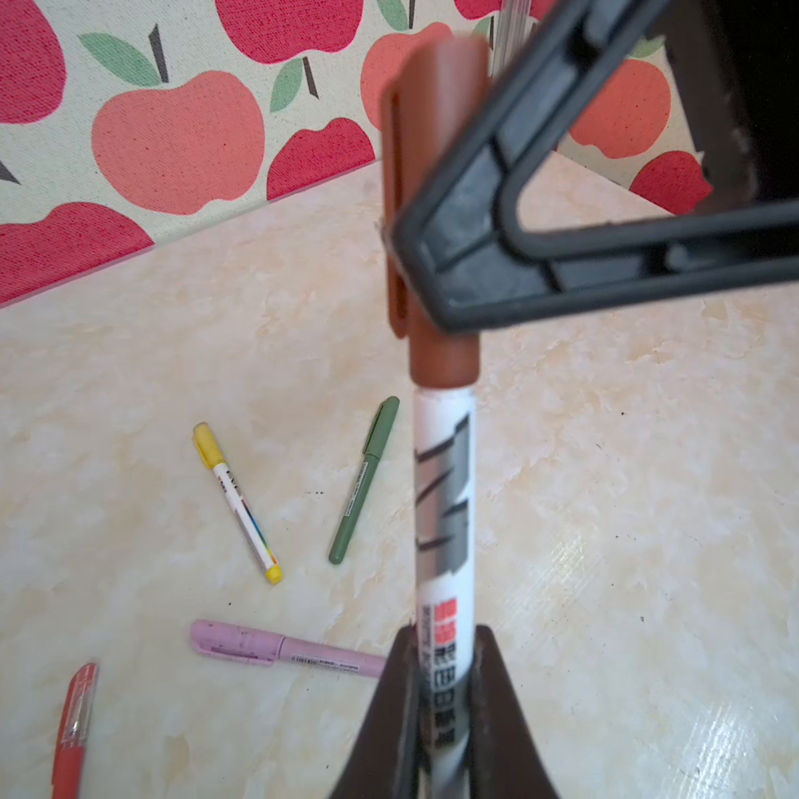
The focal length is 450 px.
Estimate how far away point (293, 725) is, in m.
0.26
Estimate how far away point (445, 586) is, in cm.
7.2
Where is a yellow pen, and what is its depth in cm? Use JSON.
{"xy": [206, 442], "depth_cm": 35.6}
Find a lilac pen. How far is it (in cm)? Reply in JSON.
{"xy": [246, 644], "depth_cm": 27.4}
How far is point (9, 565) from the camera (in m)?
0.30
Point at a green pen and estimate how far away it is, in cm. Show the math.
Pixel: (387, 411)
Opposite edges: (333, 563), (392, 396)
Size in pixels = √((392 − 333)² + (563 − 396)²) = 177 px
Physical size ≈ 13.7 cm
Depth = focal length × physical size ÷ size in pixels = 450 × 13.7 ÷ 177 = 34.8 cm
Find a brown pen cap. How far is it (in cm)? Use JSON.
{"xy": [459, 87], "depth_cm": 5.3}
